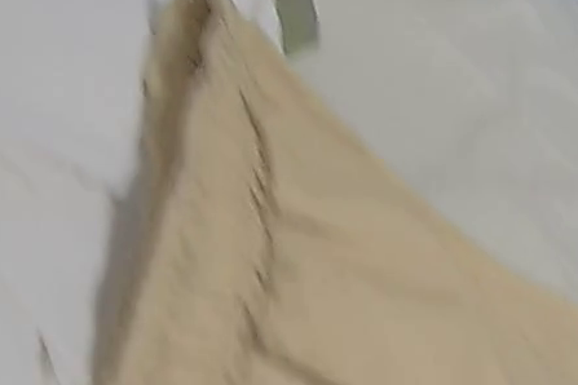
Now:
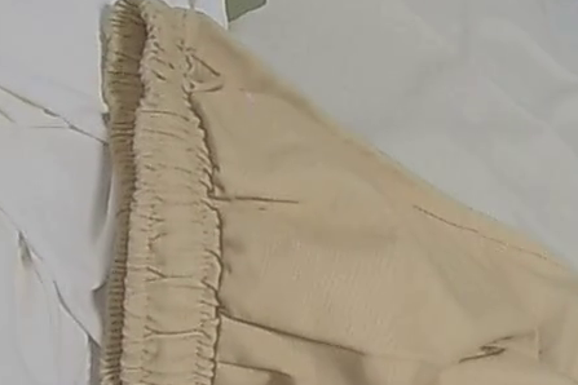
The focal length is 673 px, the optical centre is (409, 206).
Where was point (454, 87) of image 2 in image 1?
[500, 140]
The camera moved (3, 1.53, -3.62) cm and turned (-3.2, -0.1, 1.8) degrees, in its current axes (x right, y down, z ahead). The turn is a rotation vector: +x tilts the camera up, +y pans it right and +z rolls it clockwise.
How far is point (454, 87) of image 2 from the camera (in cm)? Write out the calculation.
Match in image 1: (500, 140)
Lens distortion: small
Corrected for the turn = (500, 140) rotated by (3.2, 0.1, -1.8) degrees = (499, 99)
Shift in x = 499 - 454 = 45 px
Pixels from centre = 499 - 409 = 90 px
Depth = (focal length * move right - pixels from centre * move ahead) / shift = (673 * 3 - 90 * (-3.62)) / 45 = (2019 - (-325.8)) / 45 = 2344.8 / 45 = 52.1 cm
